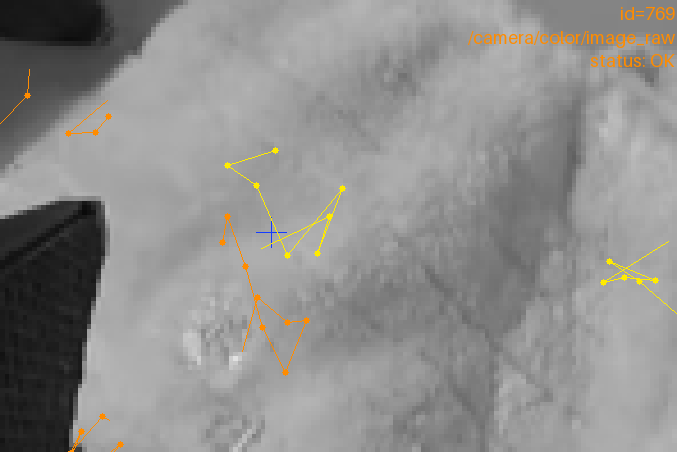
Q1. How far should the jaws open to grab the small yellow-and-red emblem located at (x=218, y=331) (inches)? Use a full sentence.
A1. The small yellow-and-red emblem located at (x=218, y=331) measures 0.5 inches across.

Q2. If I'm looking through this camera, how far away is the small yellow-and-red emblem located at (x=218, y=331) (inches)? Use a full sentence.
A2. The small yellow-and-red emblem located at (x=218, y=331) sits 7.6 inches from the camera.

